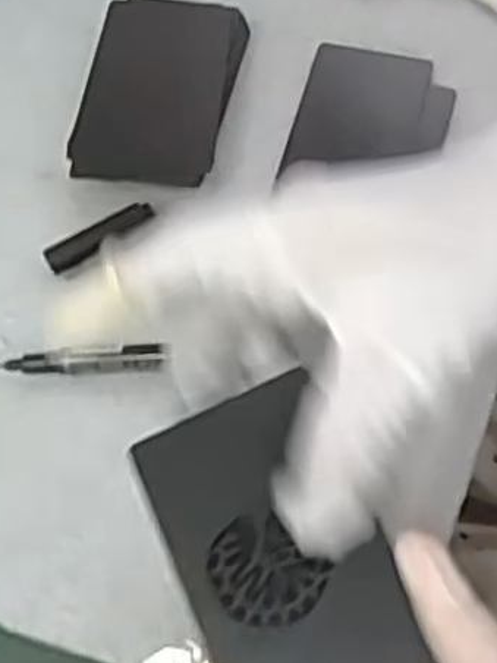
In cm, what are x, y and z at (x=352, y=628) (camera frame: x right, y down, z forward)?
(2.9, 7.6, 25.7)

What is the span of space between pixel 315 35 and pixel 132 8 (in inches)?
3.35

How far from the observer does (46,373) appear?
366 millimetres

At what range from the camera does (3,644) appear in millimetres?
347

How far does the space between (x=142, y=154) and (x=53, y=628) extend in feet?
0.587

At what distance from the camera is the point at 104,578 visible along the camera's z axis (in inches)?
13.55

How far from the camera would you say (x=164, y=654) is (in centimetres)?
33.0

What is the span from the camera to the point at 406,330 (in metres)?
0.239

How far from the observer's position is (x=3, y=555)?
0.354 meters

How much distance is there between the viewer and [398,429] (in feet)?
0.774

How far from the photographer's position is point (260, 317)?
0.910 feet

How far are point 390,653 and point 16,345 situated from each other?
0.628 feet

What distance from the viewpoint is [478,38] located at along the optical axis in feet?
1.271

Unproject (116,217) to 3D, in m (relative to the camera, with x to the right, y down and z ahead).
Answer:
(-0.053, -0.047, 0.382)

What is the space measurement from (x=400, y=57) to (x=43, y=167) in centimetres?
16.3

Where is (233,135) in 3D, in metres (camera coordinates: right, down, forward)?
(-0.007, -0.086, 0.397)
